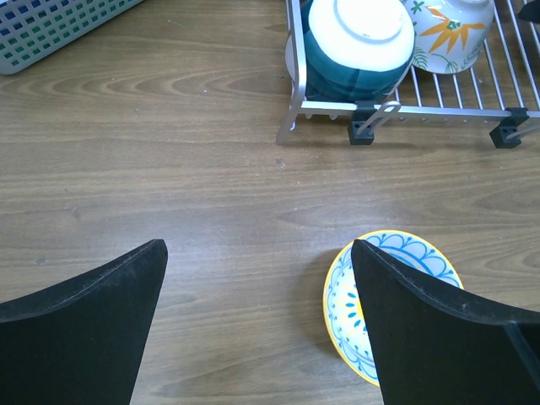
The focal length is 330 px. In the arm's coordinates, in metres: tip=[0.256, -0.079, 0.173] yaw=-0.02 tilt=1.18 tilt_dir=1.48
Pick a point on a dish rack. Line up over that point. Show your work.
Dish rack: pixel (488, 93)
Where the gripper would land: (239, 278)
Offset right in the image ≈ 0.297 m
Offset up in the image ≈ 0.222 m
Image right, in the arm's axes = (cos(yaw), sin(yaw)) = (cos(-0.02), sin(-0.02)) = (1.000, -0.020)
Image up, in the arm's axes = (-sin(yaw), cos(yaw)) = (0.020, 1.000)
Move = offset right · image right + offset up · image up = 0.297 · (1.000, -0.020) + 0.222 · (0.020, 1.000) = (0.301, 0.216) m
Target = tip + move = (0.256, -0.079) + (0.301, 0.216) = (0.557, 0.137) m
Distance to move = √(0.301² + 0.216²) = 0.370 m
Already lined up (within 0.02 m)? 0.370 ≥ 0.02, so no
